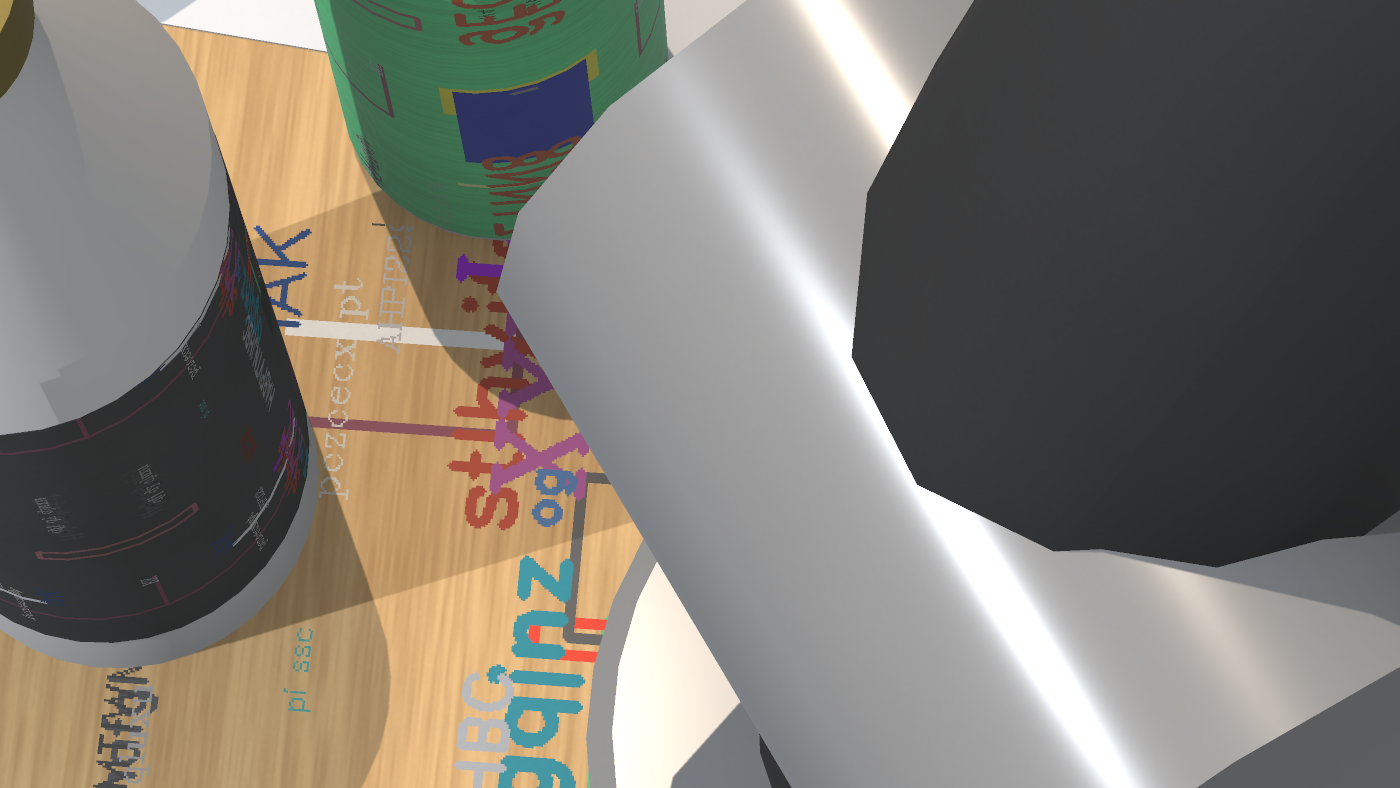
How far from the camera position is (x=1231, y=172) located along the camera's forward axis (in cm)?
44.0

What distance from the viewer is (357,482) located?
0.725m

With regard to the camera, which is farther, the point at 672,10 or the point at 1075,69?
the point at 672,10

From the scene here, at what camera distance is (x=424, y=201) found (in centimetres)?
72.4

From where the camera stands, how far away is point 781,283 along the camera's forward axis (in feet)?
1.683

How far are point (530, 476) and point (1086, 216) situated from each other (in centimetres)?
27.6

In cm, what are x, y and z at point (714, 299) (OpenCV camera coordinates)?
(0.2, -1.1, 51.7)

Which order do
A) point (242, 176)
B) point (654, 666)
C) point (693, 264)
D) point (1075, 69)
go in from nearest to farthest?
1. point (1075, 69)
2. point (693, 264)
3. point (654, 666)
4. point (242, 176)

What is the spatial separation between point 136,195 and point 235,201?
45 millimetres

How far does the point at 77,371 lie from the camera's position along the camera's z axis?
59.2cm

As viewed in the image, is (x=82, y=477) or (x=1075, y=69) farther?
(x=82, y=477)

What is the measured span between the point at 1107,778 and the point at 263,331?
199 mm

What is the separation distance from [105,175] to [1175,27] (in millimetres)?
185

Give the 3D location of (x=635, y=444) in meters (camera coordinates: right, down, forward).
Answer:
(-0.008, 0.006, 0.534)

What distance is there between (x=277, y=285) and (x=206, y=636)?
0.061 meters

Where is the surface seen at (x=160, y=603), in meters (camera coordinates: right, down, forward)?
(-0.081, 0.031, 0.688)

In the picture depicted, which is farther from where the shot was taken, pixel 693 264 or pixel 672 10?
pixel 672 10

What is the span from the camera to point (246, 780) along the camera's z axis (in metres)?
0.710

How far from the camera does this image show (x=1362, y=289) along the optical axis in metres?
0.446

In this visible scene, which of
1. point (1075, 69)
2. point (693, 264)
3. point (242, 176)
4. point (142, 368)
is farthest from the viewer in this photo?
point (242, 176)

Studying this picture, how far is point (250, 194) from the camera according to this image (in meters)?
0.741

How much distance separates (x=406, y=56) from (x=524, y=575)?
0.313 feet

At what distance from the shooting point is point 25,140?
1.847 feet
